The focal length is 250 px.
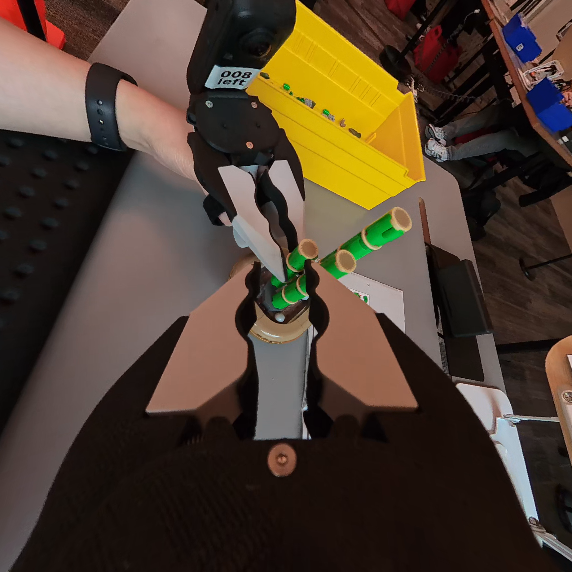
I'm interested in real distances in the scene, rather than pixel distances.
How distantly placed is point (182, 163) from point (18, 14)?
38.22 inches

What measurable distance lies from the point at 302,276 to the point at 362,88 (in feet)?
1.442

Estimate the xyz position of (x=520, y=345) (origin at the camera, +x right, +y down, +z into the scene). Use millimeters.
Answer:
(1452, 365, 1541)

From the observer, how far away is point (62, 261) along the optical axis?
0.674 feet

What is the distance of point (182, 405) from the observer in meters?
0.064

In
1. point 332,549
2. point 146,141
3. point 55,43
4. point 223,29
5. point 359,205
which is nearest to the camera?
point 332,549

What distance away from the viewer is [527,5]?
2.604 m

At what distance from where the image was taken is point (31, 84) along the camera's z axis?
0.195m

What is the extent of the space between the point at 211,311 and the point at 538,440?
8.590 ft

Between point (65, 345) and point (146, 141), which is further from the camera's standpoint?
point (146, 141)

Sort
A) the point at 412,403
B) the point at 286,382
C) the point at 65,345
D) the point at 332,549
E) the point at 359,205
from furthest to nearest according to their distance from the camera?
the point at 359,205 > the point at 286,382 > the point at 65,345 > the point at 412,403 > the point at 332,549

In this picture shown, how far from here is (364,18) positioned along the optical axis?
2662 millimetres

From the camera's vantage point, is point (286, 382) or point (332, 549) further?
point (286, 382)

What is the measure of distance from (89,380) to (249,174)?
0.213m

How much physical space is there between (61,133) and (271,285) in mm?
230

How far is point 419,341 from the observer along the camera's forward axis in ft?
1.312

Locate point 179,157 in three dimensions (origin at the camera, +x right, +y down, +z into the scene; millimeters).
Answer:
(-96, -117, 227)

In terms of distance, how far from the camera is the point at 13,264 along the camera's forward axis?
189 millimetres

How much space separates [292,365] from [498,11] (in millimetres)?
3442

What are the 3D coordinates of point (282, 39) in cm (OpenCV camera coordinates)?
(-0.2, -15.3, 15.5)

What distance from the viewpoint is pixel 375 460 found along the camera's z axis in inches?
1.96

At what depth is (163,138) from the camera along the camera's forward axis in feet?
0.739
